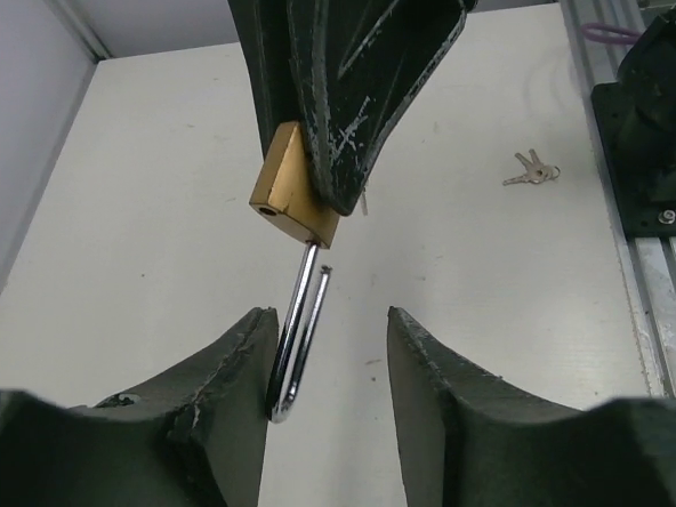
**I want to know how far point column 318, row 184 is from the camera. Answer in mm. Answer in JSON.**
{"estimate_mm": 124}

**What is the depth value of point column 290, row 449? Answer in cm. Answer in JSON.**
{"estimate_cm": 40.0}

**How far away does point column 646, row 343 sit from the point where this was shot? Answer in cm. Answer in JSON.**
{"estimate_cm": 39.1}

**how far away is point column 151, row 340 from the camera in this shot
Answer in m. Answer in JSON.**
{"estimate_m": 0.475}

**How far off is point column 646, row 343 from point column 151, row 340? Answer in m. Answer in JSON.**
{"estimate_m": 0.479}

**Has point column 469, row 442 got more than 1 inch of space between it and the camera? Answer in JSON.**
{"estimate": true}

